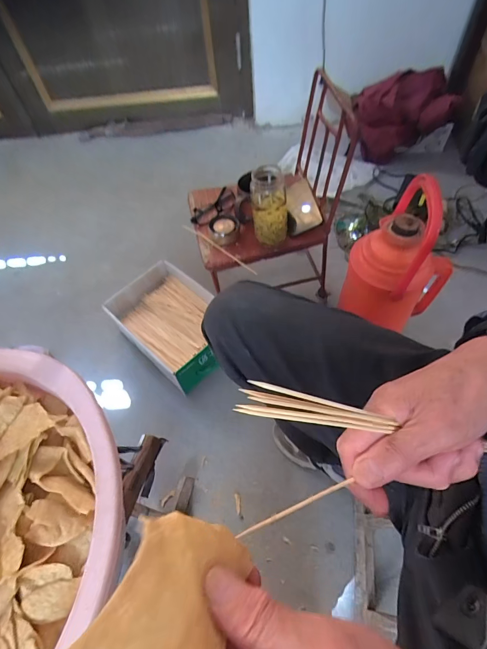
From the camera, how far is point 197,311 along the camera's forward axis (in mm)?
863

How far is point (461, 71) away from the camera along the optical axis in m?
1.62

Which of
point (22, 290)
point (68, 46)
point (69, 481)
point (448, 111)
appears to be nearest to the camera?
point (69, 481)

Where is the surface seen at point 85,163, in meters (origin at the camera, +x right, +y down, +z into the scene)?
(-0.583, -0.595, 1.297)

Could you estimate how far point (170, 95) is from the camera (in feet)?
3.93

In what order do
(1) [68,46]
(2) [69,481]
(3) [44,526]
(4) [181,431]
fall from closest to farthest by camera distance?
1. (3) [44,526]
2. (2) [69,481]
3. (4) [181,431]
4. (1) [68,46]

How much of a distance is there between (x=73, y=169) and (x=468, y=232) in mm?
1362

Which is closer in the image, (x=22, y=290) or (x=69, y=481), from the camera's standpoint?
(x=69, y=481)

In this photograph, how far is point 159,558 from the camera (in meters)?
0.17

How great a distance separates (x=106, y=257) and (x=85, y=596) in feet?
3.06

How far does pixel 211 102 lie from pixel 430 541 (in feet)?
4.63

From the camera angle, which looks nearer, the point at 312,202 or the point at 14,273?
the point at 312,202

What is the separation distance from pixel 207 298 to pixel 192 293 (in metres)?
0.05

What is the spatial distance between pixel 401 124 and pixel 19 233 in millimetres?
1339

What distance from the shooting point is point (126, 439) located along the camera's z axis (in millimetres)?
770

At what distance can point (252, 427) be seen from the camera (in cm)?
77.7

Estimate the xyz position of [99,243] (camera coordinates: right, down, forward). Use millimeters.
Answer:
(-444, -250, 1080)

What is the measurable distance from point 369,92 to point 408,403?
4.764 ft

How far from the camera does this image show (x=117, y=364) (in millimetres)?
867

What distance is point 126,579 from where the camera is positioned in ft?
0.49

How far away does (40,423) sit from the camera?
1.166 ft

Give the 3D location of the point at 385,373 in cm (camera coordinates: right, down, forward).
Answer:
(15.8, 5.4, 39.1)

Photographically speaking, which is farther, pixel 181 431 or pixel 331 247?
pixel 331 247
